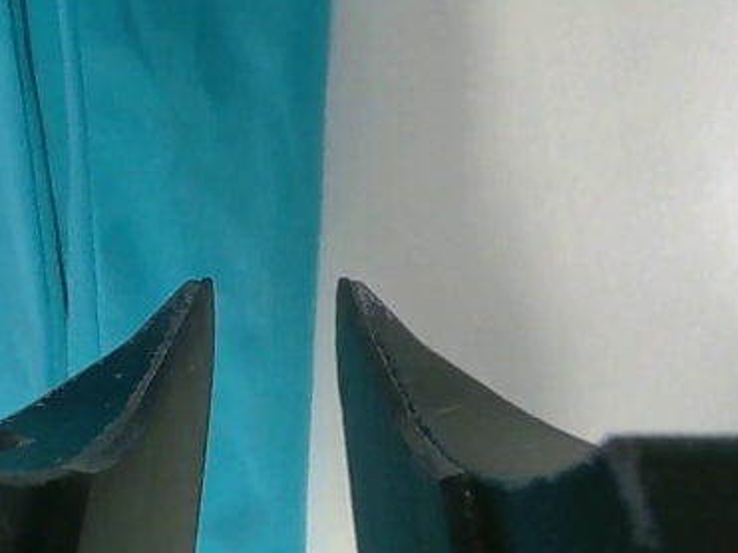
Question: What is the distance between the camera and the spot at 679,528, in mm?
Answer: 33 millimetres.

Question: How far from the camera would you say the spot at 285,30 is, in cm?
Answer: 20.4 centimetres.

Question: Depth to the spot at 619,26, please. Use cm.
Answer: 20.2 centimetres.

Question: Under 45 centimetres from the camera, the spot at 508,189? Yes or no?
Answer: Yes.

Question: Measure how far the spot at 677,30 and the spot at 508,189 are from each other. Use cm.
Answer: 6.0 centimetres.

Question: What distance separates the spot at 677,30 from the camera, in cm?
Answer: 19.7 centimetres.

